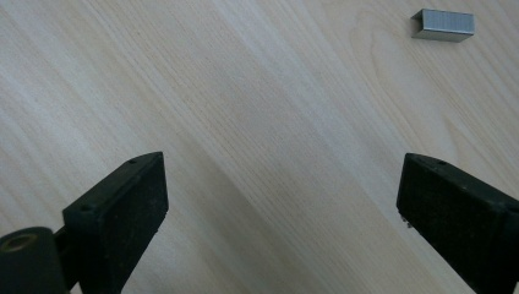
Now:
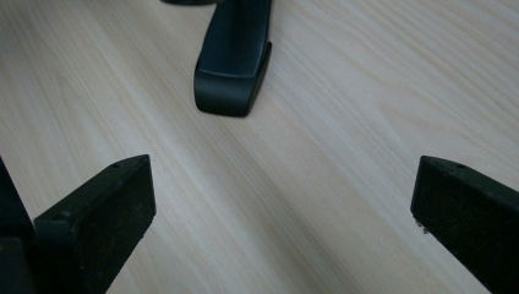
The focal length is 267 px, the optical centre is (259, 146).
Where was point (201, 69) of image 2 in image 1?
out of view
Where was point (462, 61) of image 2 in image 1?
out of view
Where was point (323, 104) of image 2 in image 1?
out of view
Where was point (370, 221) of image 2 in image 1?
[235, 51]
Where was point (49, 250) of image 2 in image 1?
on the gripper
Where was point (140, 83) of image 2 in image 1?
out of view
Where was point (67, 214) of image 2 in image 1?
on the gripper
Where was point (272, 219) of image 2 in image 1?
[111, 45]
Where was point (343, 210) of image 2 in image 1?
[204, 37]
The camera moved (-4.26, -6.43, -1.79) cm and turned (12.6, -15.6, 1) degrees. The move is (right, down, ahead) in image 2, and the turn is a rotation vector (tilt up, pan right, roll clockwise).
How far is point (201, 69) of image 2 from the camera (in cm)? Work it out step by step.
In image 1: out of view, so can't triangulate
Depth by eye ~ 18.9 cm
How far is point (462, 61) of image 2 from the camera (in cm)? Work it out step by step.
In image 1: out of view, so can't triangulate
Depth by eye ~ 18.7 cm
